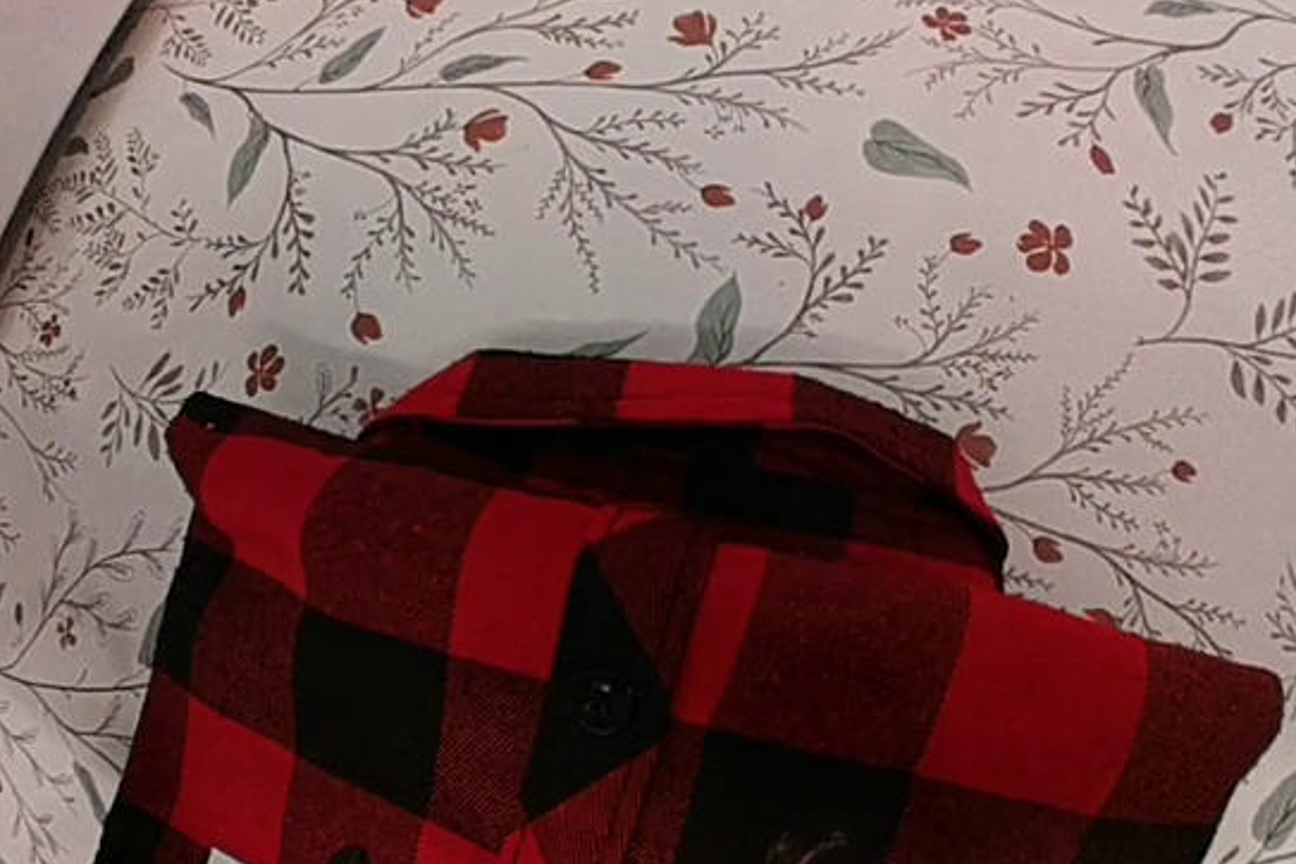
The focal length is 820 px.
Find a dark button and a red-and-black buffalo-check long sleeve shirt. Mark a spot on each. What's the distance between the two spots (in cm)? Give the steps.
Dark button: at (607, 707), depth ≈ 14.6 cm
Red-and-black buffalo-check long sleeve shirt: at (569, 636), depth ≈ 15.1 cm
Gap in the image plane ≈ 1.4 cm
Depth gap = 15.1 - 14.6 = 0.5 cm
Distance = sqrt(gap in the image plane^2 + depth gap^2) = sqrt(1.4^2 + 0.5^2) = 1.5 cm
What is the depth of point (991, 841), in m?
0.124
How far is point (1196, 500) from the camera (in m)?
0.160
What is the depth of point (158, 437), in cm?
26.0
